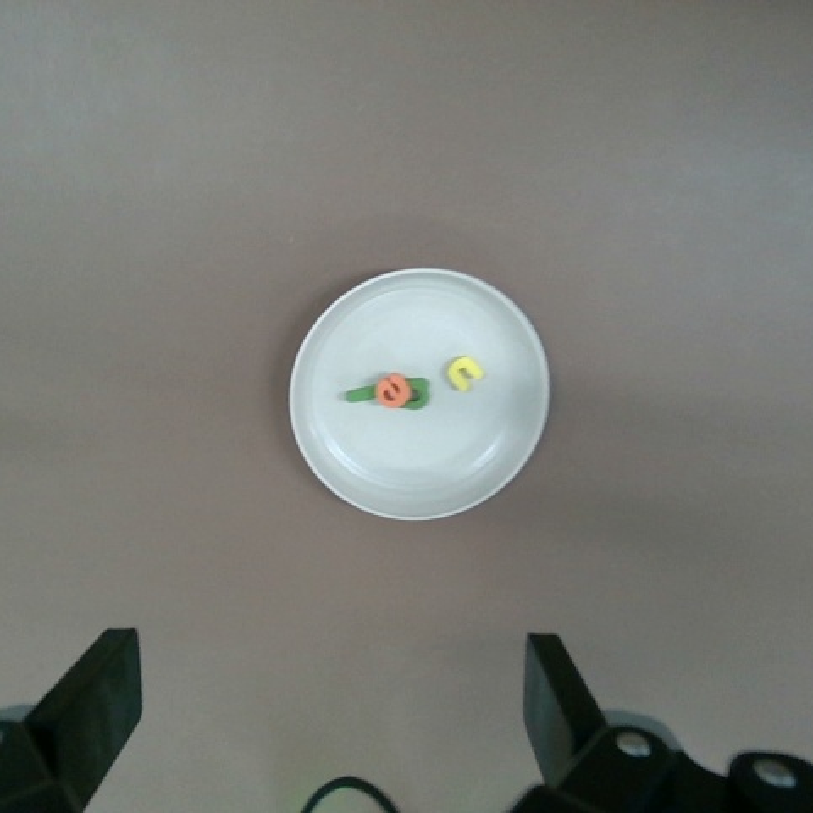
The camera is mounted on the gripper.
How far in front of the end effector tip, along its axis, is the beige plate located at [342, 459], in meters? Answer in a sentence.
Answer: The approach-axis offset between the TCP and the beige plate is 0.366 meters.
